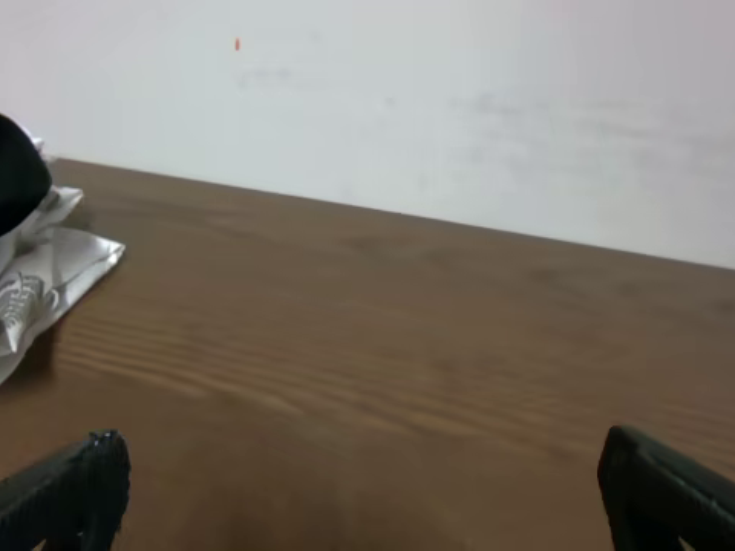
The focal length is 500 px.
Is the surface at column 524, row 114 nearer the camera than the surface at column 329, row 444, or is it the reverse?
=> surface at column 329, row 444
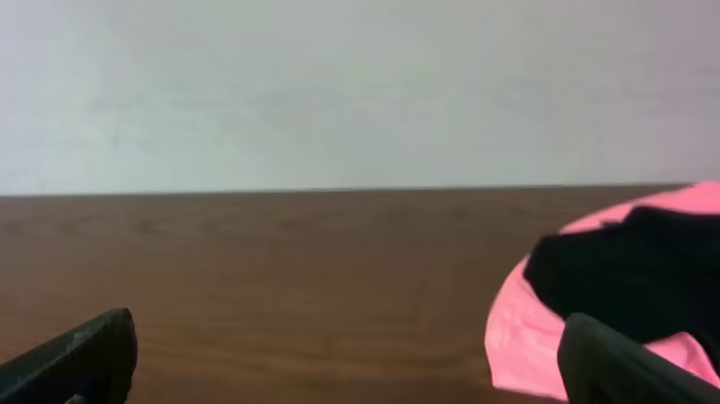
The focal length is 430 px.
Is the surface at column 90, row 276 nearer the camera than the surface at column 283, row 36, or is it the reverse?
=> surface at column 90, row 276
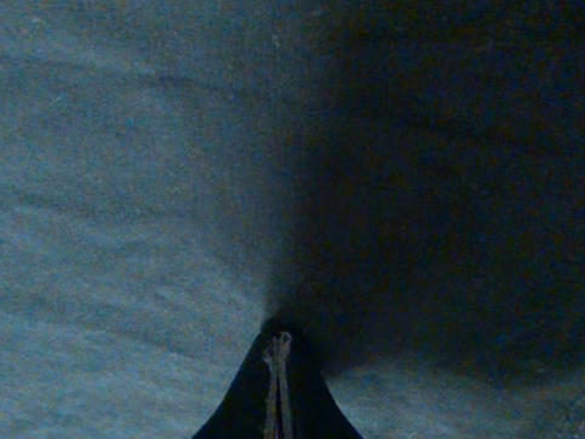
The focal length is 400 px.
Is the surface at column 190, row 304 nearer the camera than the surface at column 308, row 85, or is it the reverse?
=> surface at column 308, row 85
